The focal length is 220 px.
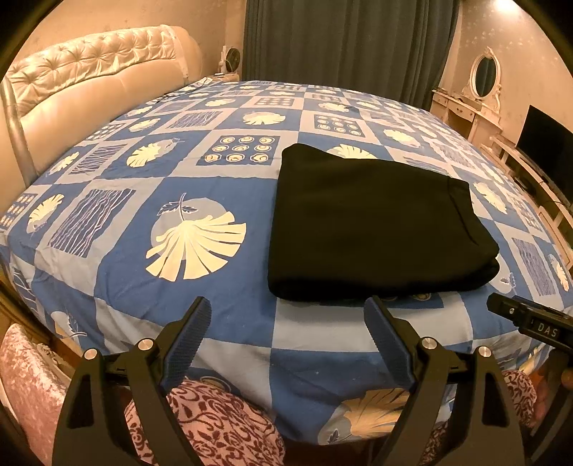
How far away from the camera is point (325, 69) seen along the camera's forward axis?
2195 millimetres

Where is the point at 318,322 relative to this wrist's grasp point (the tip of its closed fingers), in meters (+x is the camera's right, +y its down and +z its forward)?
(0.026, 0.027, 0.031)

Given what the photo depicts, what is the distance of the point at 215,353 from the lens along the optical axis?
0.141m

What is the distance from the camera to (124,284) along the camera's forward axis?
166 mm

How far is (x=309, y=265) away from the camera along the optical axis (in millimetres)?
177

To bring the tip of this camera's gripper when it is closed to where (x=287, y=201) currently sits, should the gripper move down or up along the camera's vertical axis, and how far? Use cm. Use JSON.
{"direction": "up", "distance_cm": 7.9}

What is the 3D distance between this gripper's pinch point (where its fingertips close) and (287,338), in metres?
0.041

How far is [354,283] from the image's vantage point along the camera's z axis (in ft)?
0.560

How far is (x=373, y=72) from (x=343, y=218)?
3.138 metres

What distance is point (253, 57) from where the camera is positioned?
7.156 ft

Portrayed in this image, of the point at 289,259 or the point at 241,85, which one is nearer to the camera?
the point at 289,259

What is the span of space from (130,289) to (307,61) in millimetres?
3128

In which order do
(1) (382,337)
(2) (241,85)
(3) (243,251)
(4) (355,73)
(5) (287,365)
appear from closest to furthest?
(1) (382,337), (5) (287,365), (3) (243,251), (2) (241,85), (4) (355,73)

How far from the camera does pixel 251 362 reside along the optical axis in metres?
0.139

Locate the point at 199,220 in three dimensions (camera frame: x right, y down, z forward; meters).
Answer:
(-0.094, -0.023, 0.229)

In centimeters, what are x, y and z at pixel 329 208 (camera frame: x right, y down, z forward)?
(4.6, -3.5, 22.8)

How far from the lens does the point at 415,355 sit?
6.5cm

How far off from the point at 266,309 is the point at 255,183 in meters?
0.183

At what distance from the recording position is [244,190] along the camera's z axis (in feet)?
0.904

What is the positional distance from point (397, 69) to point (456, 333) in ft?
11.090

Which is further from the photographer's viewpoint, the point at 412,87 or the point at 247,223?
the point at 412,87

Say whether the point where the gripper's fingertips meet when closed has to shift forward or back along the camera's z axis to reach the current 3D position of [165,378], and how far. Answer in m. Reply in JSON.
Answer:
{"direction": "back", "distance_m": 0.072}

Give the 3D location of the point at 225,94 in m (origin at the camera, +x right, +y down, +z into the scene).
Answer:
(-0.284, -0.703, 0.859)

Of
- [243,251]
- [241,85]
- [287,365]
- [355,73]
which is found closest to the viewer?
[287,365]

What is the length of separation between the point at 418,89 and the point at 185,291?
11.932ft

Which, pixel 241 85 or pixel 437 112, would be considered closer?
pixel 241 85

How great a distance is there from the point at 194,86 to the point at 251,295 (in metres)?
1.525
